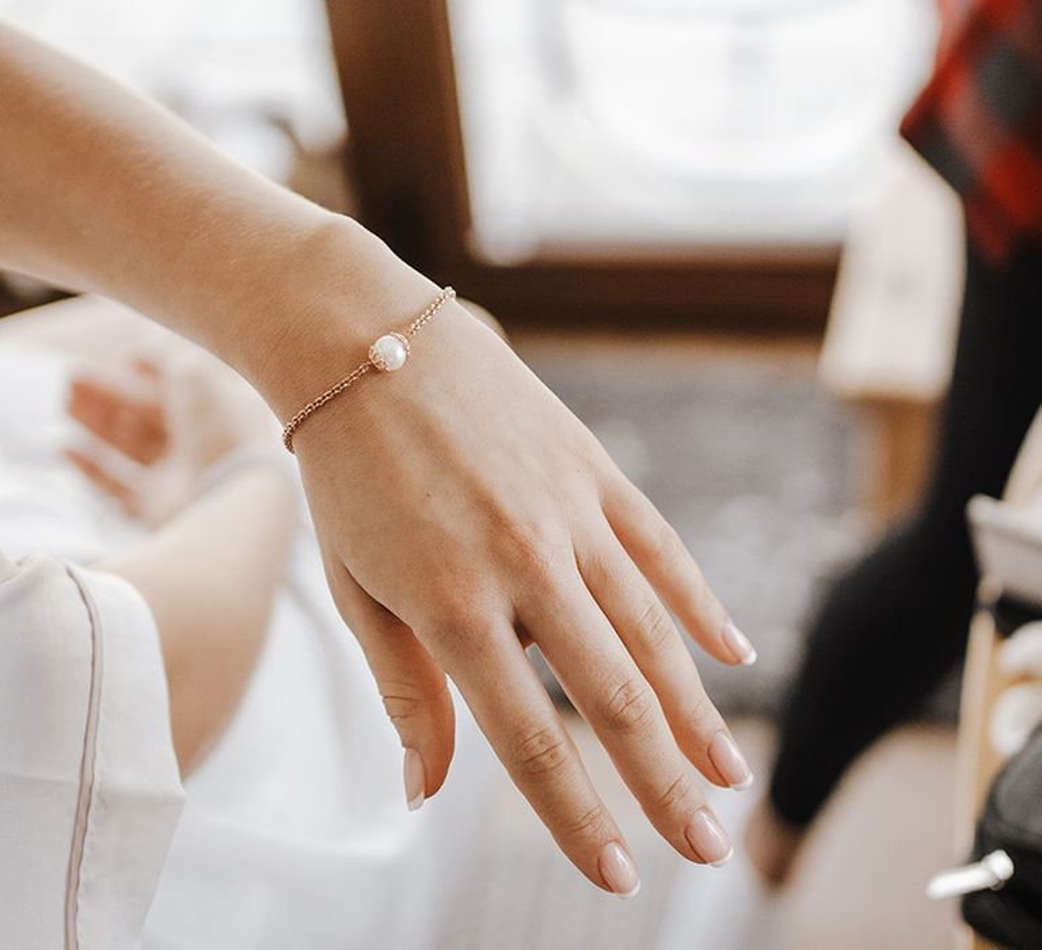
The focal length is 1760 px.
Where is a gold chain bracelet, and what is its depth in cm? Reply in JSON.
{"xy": [376, 360], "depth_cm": 48.5}
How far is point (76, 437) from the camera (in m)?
0.722
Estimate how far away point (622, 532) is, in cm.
50.7
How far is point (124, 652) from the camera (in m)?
0.492
